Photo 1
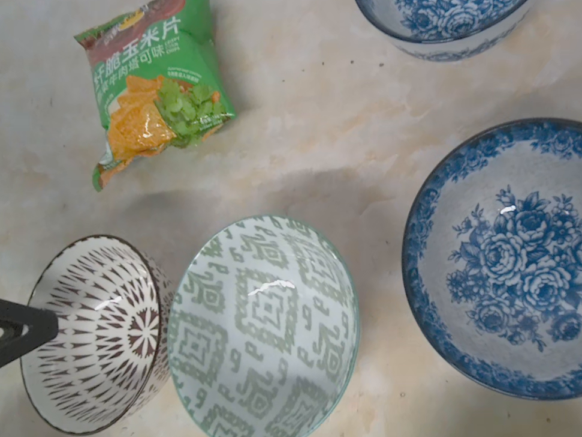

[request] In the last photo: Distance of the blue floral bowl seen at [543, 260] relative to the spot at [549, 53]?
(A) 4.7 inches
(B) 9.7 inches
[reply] (A)
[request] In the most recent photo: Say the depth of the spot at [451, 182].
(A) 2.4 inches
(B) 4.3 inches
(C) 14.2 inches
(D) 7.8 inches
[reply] (D)
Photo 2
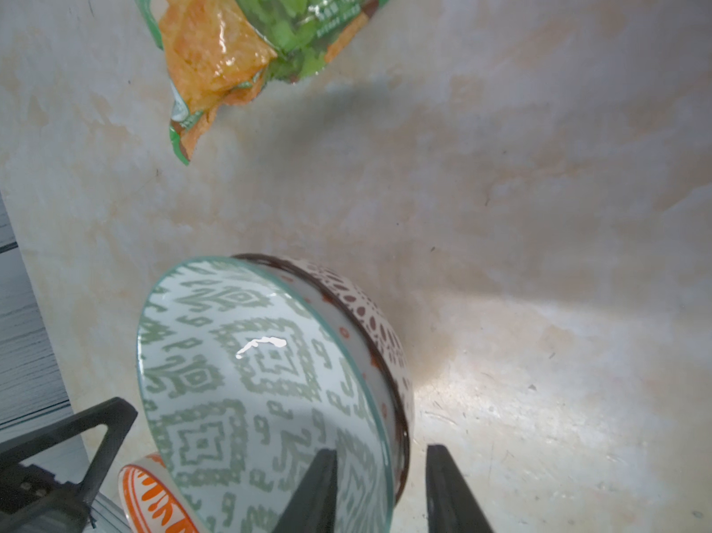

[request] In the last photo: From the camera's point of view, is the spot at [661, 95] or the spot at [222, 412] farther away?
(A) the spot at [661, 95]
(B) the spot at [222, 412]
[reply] (B)
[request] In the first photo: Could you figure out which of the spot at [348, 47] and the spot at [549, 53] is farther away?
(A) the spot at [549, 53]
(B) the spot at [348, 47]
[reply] (B)
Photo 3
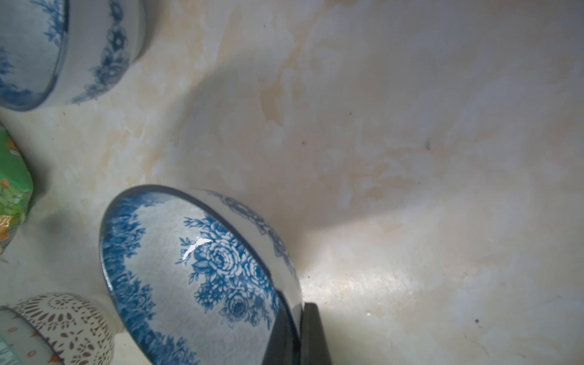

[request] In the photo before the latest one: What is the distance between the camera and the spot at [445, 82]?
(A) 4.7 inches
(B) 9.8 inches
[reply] (A)
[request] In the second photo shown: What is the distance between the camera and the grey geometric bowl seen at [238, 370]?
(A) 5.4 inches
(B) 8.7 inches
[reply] (A)
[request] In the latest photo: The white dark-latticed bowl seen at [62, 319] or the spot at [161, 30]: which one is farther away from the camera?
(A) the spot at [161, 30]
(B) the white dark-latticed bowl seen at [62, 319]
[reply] (B)
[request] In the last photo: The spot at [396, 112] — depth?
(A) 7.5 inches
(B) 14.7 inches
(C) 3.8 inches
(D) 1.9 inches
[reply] (C)
